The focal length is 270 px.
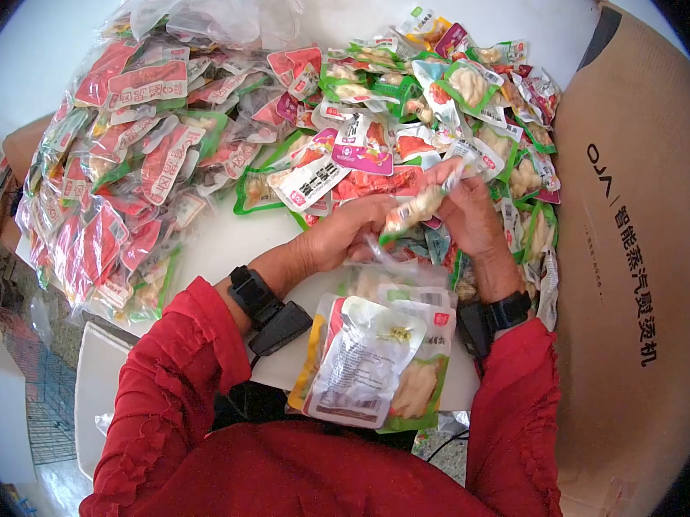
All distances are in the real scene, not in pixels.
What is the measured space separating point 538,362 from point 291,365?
11.57 inches

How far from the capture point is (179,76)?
27.7 centimetres

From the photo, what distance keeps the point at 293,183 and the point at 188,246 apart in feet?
0.533

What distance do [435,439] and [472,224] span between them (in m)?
1.060

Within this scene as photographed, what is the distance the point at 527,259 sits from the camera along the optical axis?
325 millimetres

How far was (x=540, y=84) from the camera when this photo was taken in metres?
0.321

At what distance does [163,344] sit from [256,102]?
374 mm

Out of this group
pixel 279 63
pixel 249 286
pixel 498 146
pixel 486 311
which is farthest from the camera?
pixel 279 63

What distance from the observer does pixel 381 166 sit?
0.330 metres

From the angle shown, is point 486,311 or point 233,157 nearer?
point 486,311

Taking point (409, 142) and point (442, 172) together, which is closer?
point (442, 172)

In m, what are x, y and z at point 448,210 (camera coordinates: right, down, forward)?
(0.128, -0.059, 0.305)

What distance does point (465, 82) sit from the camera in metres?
0.305

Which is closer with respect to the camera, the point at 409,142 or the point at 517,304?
the point at 517,304

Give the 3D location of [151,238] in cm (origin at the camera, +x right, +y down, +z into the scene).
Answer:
(-24.5, -2.5, 27.0)

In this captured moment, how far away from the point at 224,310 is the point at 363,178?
23.2cm

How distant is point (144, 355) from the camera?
19.1 cm

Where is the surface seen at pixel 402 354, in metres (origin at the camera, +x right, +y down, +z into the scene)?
(0.053, 0.088, 0.228)

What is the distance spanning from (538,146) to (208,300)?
51.5 cm

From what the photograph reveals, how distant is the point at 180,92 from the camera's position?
0.285 m

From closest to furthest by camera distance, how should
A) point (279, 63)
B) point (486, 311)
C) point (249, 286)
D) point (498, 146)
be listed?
1. point (249, 286)
2. point (486, 311)
3. point (498, 146)
4. point (279, 63)

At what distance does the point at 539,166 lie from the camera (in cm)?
32.1

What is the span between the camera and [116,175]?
0.255 meters
